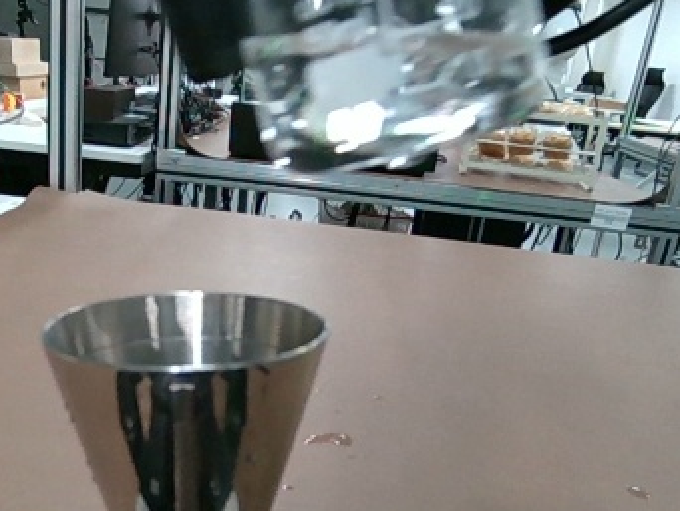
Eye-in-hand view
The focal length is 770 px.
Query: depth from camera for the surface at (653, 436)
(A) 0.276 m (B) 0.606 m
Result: B
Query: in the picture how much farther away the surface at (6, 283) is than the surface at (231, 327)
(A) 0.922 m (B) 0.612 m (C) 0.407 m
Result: B
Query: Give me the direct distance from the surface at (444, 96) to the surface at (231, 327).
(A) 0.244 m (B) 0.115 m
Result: B
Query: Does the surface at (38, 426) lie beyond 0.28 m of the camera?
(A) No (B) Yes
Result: B
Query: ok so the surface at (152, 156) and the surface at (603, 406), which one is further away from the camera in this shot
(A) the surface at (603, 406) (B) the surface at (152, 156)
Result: B
